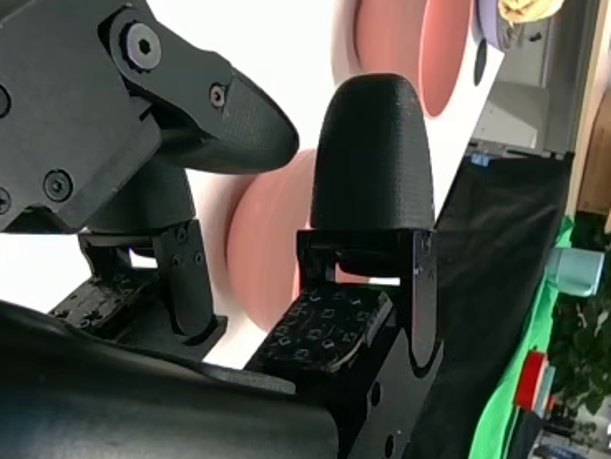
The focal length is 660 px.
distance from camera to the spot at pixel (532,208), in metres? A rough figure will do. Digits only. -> 1.10
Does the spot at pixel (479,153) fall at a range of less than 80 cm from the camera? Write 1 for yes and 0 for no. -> 0
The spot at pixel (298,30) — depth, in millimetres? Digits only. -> 392
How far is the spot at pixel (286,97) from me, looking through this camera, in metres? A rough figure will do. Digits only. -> 0.39
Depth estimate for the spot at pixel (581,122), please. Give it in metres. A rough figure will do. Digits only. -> 1.78
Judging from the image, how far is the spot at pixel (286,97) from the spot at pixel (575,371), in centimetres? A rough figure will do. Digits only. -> 356
